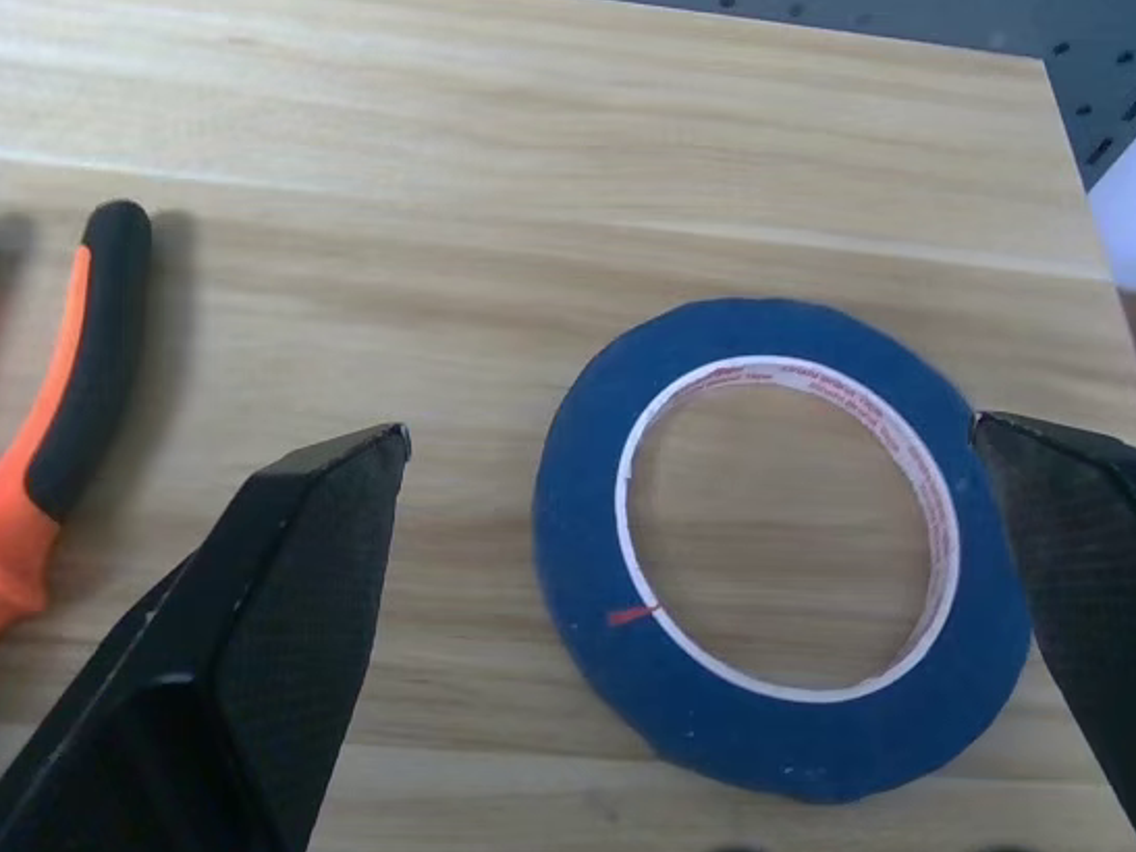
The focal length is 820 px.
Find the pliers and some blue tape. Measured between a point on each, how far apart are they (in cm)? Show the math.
Pliers: at (15, 512), depth ≈ 14.3 cm
Blue tape: at (827, 747), depth ≈ 14.6 cm
Gap in the image plane ≈ 15.0 cm
Depth gap = 14.6 − 14.3 = 0.3 cm
Straight-line distance = √(gap in the image plane² + depth gap²) = √(15.0² + 0.3²) = 15.0 cm
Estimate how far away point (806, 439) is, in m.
0.187
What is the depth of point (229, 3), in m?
0.244
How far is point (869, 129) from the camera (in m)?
0.247
